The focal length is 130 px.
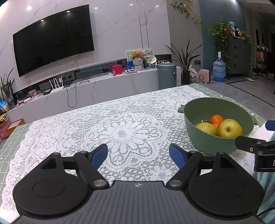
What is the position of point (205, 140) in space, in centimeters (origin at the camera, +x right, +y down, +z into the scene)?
(13.6, 5.2, 23.3)

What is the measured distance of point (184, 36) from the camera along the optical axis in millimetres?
1794

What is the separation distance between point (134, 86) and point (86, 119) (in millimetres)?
1265

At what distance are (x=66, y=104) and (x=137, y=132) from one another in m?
1.433

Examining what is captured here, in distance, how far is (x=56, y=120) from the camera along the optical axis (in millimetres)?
502

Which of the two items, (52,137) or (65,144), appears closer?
(65,144)

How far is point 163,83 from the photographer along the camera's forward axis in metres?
1.596

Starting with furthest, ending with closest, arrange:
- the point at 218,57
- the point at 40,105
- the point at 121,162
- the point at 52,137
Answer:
the point at 218,57, the point at 40,105, the point at 52,137, the point at 121,162

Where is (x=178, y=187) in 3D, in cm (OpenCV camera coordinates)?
(2.1, 3.7, 5.7)

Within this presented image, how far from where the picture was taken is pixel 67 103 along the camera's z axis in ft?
4.804

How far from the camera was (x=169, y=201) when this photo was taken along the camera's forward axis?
47 millimetres

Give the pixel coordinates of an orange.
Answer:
[217,119]

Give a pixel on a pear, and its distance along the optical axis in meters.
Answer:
(229, 128), 0.209 meters

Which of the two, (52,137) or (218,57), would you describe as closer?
(52,137)

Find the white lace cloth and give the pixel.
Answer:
(123, 132)

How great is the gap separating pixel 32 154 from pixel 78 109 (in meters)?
0.317

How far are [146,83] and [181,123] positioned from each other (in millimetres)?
1385

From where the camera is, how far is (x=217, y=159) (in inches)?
3.04

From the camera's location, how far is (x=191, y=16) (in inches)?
64.47

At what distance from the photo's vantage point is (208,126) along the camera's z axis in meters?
0.266
